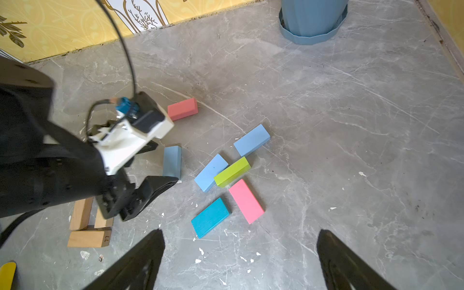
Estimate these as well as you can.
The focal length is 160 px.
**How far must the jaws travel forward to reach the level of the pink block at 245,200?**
13.1 centimeters along the approach axis.

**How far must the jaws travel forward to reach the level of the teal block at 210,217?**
12.1 centimeters along the approach axis.

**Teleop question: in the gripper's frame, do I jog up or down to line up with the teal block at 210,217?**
In the tool frame, pointing straight at the teal block at 210,217 requires the gripper to move down.

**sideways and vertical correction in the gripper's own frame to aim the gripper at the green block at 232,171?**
It's 0.9 centimeters to the left and 6.4 centimeters down in the gripper's frame.

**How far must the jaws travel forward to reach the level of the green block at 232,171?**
15.4 centimeters along the approach axis.

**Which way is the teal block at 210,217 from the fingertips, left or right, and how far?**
4.3 centimeters to the left or so.

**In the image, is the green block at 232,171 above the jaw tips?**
Yes.

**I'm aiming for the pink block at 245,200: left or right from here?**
Going by the photo, right.

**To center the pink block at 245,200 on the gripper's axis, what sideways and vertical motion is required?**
The sideways and vertical offset from the gripper's axis to the pink block at 245,200 is 1.3 centimeters to the right and 9.8 centimeters down.

